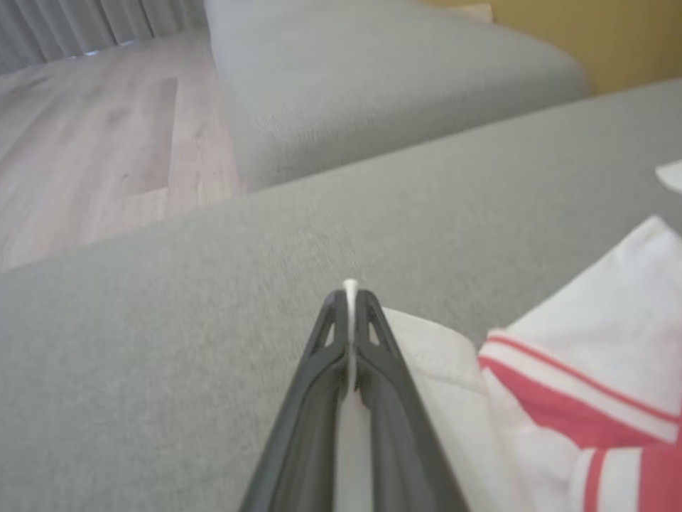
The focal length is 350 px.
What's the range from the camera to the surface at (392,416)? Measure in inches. 2.5 inches
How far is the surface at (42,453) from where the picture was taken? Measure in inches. 5.6 inches
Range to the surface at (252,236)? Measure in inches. 9.4 inches
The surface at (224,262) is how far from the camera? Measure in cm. 21.9 centimetres
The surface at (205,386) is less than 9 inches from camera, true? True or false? true
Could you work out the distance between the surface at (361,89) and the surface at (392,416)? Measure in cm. 49.7 centimetres
